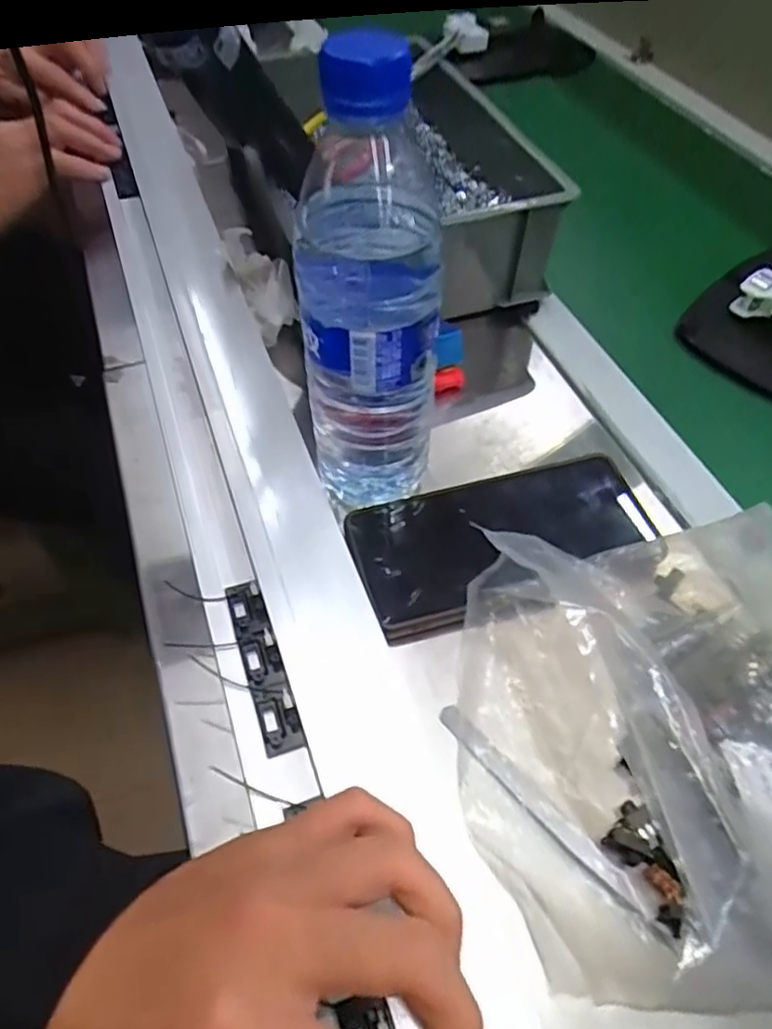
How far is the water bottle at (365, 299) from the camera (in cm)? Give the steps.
Opposite edges: (368, 30), (365, 506)
Physical size ≈ 22.0 cm
Apparent size = √((368 - 365)² + (506 - 30)²) = 476 px
Focal length ≈ 660 px
Depth = focal length × physical size / apparent size = 660 × 22.0 / 476 = 30.5 cm
